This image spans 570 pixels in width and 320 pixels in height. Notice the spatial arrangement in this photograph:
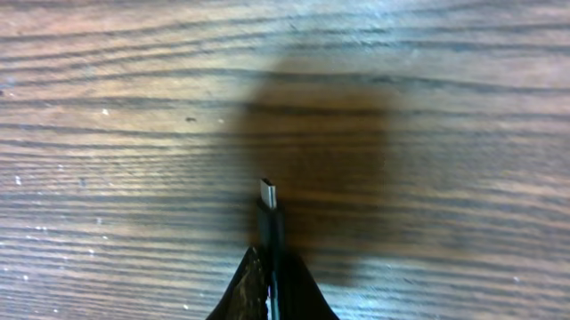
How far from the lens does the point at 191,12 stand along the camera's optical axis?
0.09 meters

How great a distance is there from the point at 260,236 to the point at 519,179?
0.08 metres

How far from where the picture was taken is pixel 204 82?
0.09m

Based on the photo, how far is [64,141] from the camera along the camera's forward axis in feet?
0.34

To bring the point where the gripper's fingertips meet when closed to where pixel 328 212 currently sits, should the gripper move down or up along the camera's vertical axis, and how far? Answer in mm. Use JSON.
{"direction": "up", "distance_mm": 18}

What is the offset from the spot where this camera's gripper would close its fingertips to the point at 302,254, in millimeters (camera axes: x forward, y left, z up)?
(2, -7, 3)

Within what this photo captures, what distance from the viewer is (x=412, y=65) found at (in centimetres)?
8.0

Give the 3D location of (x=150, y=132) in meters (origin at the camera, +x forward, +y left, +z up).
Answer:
(0.097, 0.044, 0.009)

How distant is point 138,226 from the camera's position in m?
0.10

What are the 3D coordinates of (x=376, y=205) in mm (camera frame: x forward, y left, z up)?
(90, -29, -15)

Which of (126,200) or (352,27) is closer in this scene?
(352,27)

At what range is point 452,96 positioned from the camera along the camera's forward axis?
0.263 feet

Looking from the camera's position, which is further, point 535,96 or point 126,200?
point 126,200

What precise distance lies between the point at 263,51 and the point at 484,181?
0.07m

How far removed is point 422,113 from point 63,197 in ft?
0.42

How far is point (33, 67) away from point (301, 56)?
92mm

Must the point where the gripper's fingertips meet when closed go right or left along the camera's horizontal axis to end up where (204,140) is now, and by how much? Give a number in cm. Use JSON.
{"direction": "left", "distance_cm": 2.5}

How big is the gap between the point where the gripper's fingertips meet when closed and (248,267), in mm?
21

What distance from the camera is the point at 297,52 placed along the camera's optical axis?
0.276 ft

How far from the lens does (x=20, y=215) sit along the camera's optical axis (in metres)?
0.11

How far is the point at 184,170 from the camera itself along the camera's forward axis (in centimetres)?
9.7

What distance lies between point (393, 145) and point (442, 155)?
0.01 metres

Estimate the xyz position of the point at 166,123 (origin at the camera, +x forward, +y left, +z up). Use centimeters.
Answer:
(9.5, 3.8, 1.2)

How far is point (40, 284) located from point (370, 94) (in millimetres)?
148
